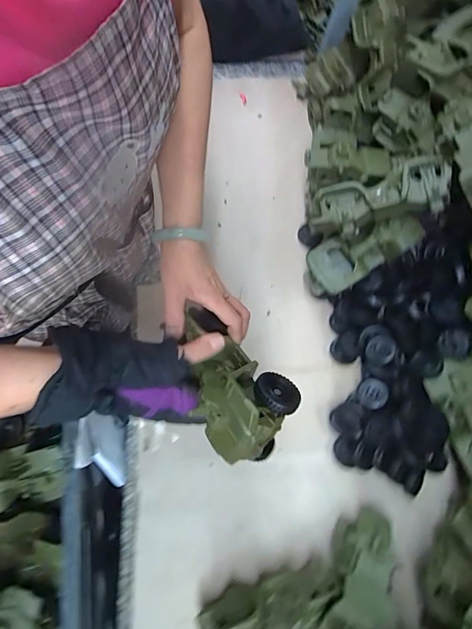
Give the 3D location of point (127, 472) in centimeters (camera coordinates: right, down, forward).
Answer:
(-16.6, 23.4, 54.5)

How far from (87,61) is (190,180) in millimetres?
203

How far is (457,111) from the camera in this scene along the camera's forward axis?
443mm

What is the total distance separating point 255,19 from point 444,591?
35.48 inches

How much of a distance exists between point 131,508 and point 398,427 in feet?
1.303

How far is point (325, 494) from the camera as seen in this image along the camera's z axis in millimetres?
559

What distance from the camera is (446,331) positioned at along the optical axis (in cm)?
53.1

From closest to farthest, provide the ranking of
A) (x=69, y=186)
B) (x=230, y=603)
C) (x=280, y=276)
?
(x=69, y=186) → (x=230, y=603) → (x=280, y=276)

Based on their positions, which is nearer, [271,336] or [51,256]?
[51,256]

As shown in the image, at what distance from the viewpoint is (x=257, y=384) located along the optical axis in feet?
1.105

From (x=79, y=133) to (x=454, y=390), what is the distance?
1.864 feet

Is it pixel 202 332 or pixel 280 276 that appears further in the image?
pixel 280 276

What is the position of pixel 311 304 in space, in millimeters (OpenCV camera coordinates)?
(129, -21, 603)

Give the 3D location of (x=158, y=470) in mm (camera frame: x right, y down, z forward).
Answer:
(-117, 228, 538)

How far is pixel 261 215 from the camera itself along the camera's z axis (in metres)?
0.626

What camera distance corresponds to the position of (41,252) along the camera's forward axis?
0.661 ft

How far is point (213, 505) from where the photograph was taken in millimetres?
539

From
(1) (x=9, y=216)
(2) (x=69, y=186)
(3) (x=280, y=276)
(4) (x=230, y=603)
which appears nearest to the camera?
(1) (x=9, y=216)

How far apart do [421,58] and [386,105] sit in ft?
0.238

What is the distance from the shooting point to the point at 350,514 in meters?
0.566

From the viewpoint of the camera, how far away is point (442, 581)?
0.470m

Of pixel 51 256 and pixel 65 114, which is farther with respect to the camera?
pixel 51 256

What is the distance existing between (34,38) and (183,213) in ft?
0.706
